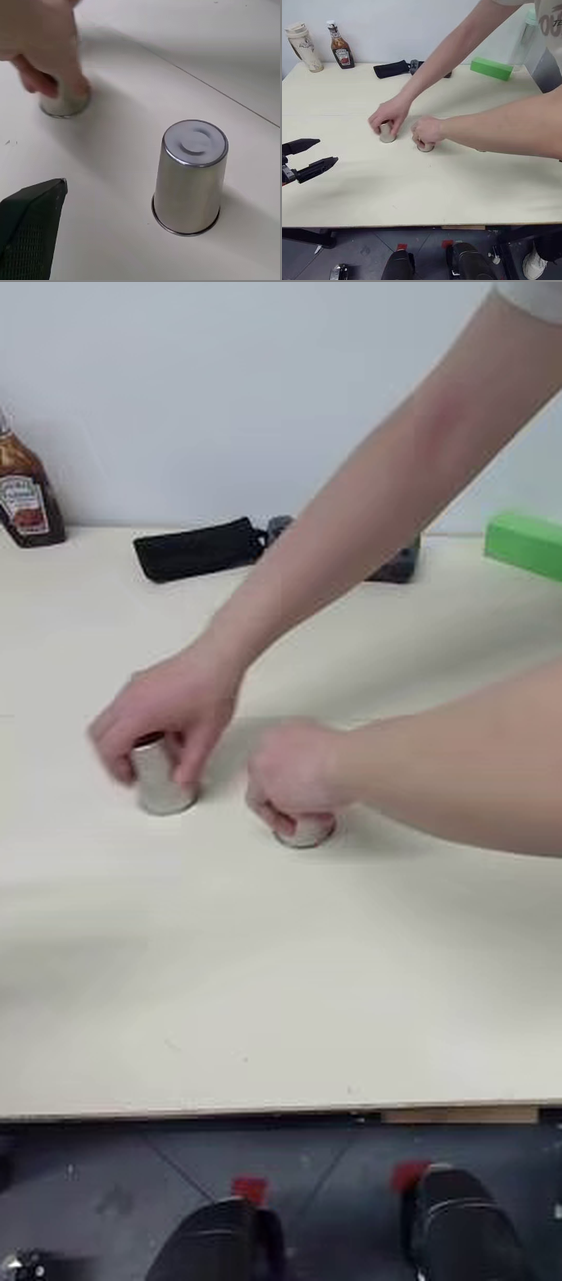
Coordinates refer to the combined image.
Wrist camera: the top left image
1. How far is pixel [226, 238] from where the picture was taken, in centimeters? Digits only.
24.1
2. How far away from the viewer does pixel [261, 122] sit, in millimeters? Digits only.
331
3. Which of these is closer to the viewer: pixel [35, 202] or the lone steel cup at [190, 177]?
pixel [35, 202]
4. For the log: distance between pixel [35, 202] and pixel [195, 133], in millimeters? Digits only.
156
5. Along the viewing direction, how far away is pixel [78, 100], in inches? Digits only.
13.0
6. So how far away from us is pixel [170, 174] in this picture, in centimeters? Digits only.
21.6
